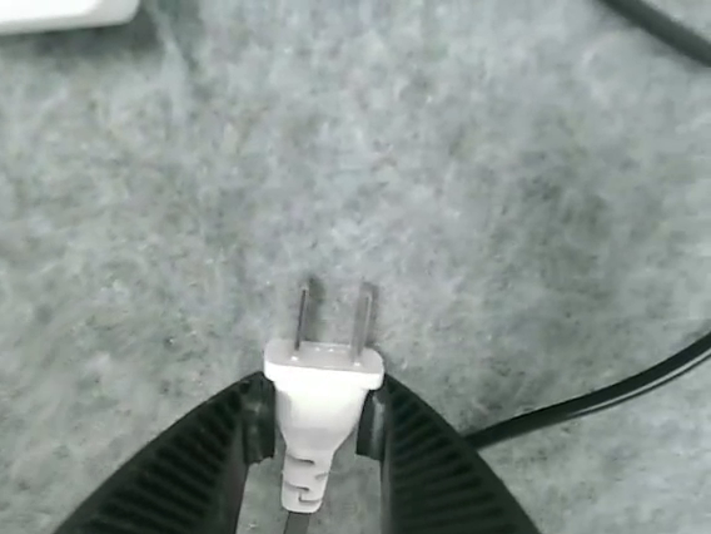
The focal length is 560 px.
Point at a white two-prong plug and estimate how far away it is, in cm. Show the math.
Position in the image: (323, 381)
Edge pixels: (277, 402), (374, 389)
Size in pixels = √((374 - 277)² + (402 - 389)²) = 98 px
Physical size ≈ 2.0 cm
Distance from the camera = focal length · physical size / size in pixels = 560 · 2.0 / 98 = 11.4 cm
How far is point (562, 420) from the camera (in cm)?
12.9
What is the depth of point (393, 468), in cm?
9.7
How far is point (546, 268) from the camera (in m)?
0.116
